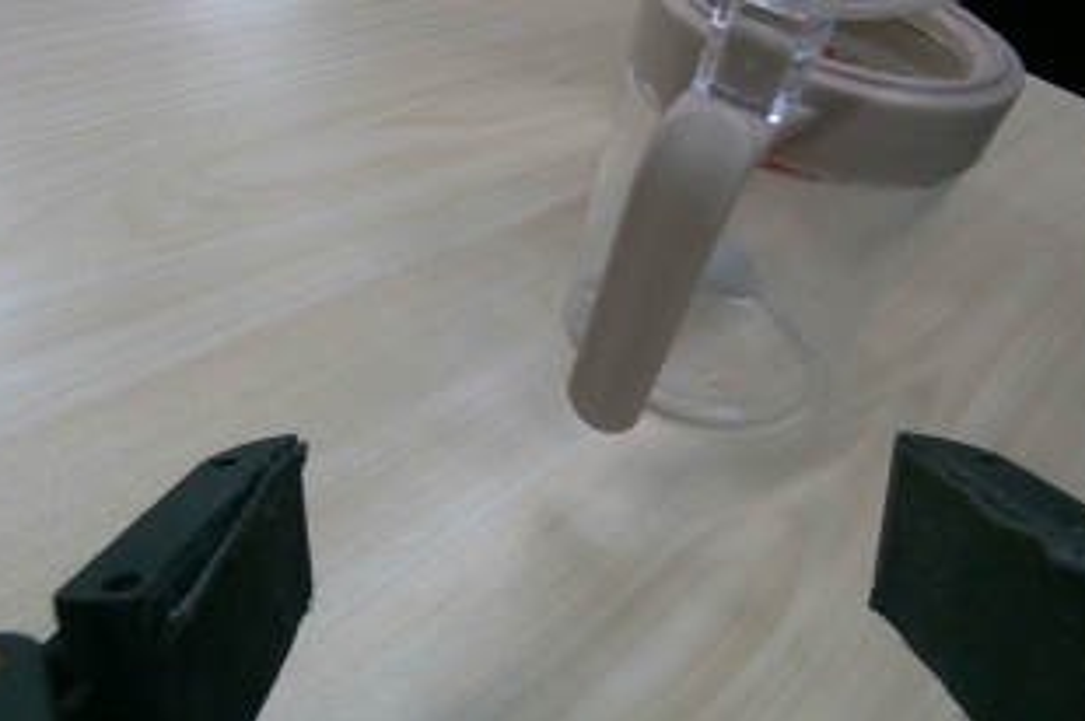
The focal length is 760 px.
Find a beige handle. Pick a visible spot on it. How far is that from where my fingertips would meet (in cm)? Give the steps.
Where the fingertips would meet: at (600, 470), depth: about 11.4 cm
Beige handle: at (708, 145), depth: about 12.5 cm
Forward = object depth - fingertip depth = 12.5 - 11.4 = 1.1 cm
Right of the fingertips: about 1.9 cm
Down from the fingertips: about -5.3 cm
Distance = sqrt(forward^2 + right^2 + down^2) = sqrt(1.1^2 + 1.9^2 + (-5.3)^2) = 5.7 cm
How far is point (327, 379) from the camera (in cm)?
19.2
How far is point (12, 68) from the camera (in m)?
0.259
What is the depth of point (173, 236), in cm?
21.7
